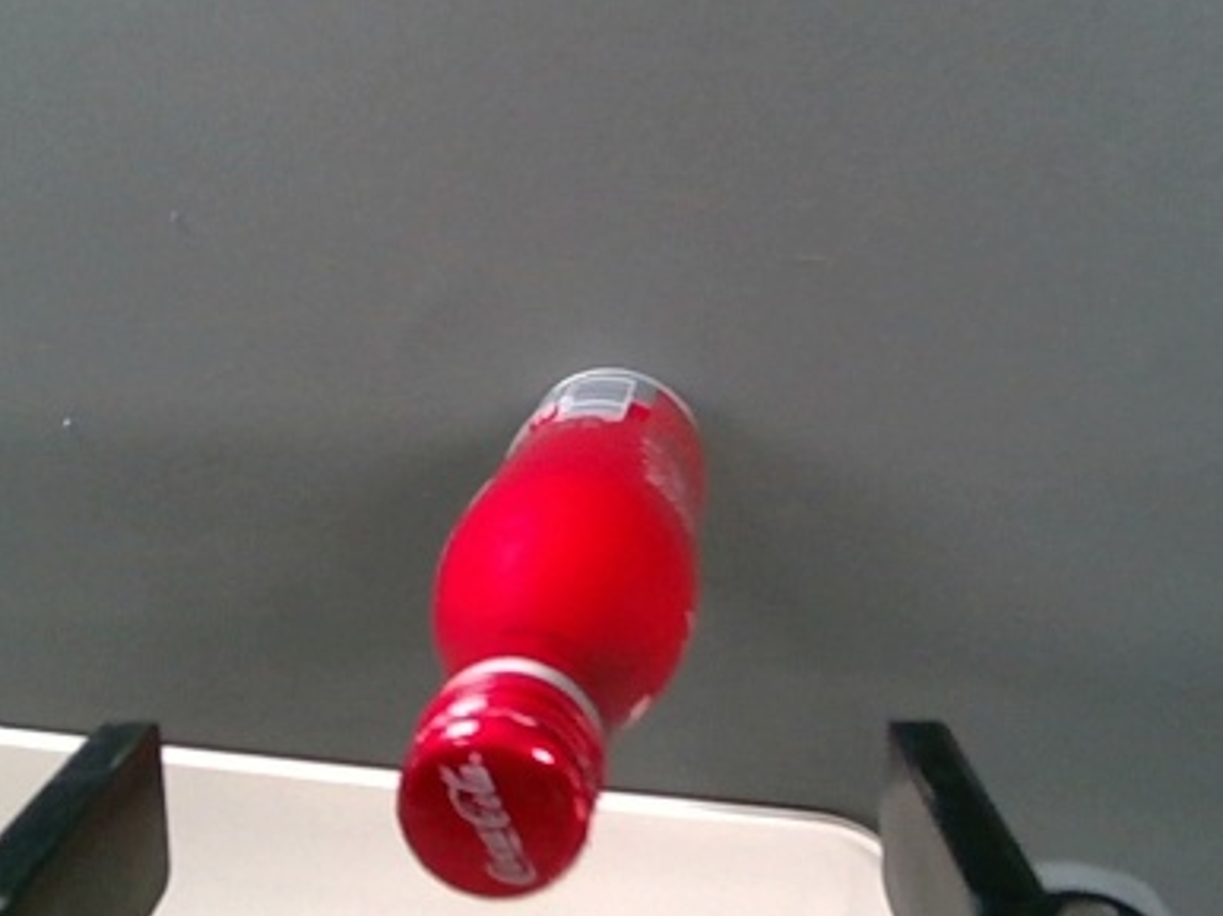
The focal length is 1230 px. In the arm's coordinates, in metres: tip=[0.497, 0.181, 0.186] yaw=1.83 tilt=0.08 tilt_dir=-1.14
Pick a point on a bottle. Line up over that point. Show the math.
Bottle: pixel (562, 591)
Going straight down, the gripper lands at: (544, 635)
Gap right in the picture ≈ 0.001 m
Gap up in the picture ≈ 0.000 m
Picture right, in the arm's axes = (cos(yaw), sin(yaw)) = (cos(1.83), sin(1.83)) = (-0.256, 0.967)
Picture up, in the arm's axes = (-sin(yaw), cos(yaw)) = (-0.967, -0.256)
Move = gap right × picture right + gap up × picture up = 0.001 × (-0.256, 0.967) + 0.000 × (-0.967, -0.256) = (0.000, 0.001) m
Goal = tip + move = (0.497, 0.181) + (0.000, 0.001) = (0.497, 0.182) m
Length of the move = √(0.000² + 0.001²) = 0.001 m
Lined up to begin with (within 0.02 m)? 0.001 < 0.02, so yes
